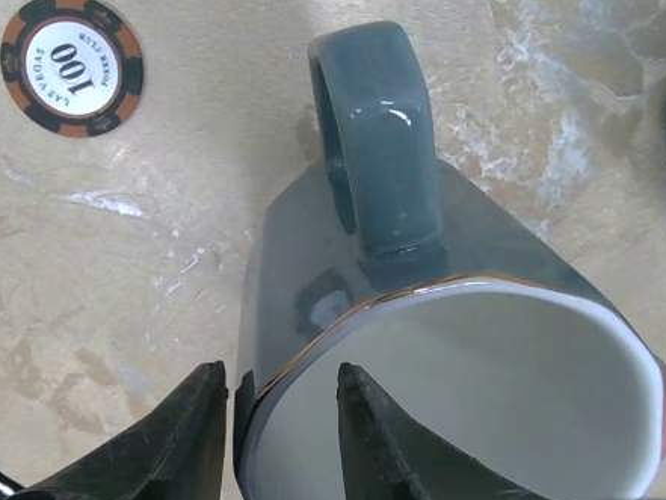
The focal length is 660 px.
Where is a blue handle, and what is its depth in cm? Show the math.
Location: (366, 70)
Edge pixels: (359, 25), (398, 252)
Span in pixels = √((398 - 359)² + (252 - 25)²) = 230 px
Real span ≈ 3.9 cm
Distance from the camera = focal length × real span / span in pixels = 660 × 3.9 / 230 = 11.2 cm
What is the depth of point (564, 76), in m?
0.20
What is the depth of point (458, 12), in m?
0.19
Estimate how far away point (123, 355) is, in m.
0.24
